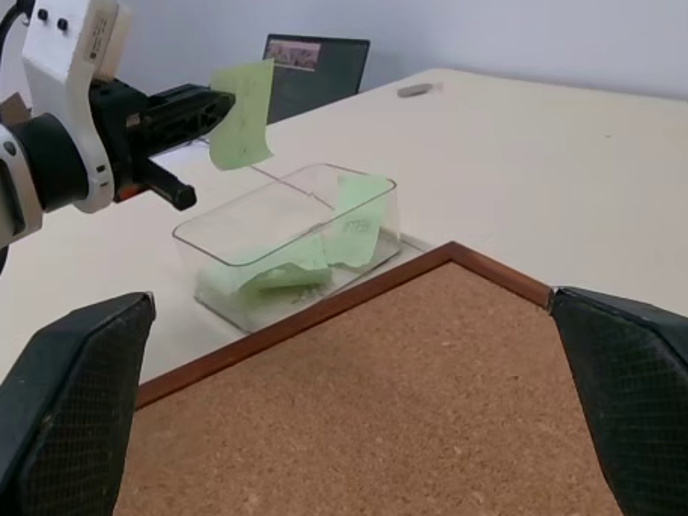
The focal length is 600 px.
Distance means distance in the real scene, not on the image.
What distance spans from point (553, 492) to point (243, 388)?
0.16 metres

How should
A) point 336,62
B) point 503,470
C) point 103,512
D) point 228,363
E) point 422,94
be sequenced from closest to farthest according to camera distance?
1. point 103,512
2. point 503,470
3. point 228,363
4. point 422,94
5. point 336,62

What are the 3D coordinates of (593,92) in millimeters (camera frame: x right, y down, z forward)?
(292, -194, 717)

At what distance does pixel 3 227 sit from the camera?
0.26 metres

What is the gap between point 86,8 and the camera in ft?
0.80

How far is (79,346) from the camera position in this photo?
7.1 cm

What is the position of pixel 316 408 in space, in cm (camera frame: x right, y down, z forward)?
(-1.4, 7.6, 30.0)

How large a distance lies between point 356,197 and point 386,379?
0.18 metres

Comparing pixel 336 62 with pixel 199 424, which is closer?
pixel 199 424

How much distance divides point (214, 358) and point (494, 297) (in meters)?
0.17

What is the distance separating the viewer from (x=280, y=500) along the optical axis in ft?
0.83

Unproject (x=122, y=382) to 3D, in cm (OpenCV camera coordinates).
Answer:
(-3.1, 1.8, 8.1)

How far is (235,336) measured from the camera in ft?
1.22

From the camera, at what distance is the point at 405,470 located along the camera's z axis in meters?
0.26

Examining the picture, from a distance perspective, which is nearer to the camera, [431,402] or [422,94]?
[431,402]

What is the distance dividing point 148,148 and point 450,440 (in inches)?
8.38

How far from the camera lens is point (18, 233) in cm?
27.1

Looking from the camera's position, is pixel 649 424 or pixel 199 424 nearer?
pixel 649 424

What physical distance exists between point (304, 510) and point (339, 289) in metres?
0.18

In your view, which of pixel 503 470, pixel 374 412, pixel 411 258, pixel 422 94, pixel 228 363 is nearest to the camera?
pixel 503 470

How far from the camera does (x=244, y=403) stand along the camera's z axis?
0.31 meters

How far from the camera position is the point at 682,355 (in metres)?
0.07
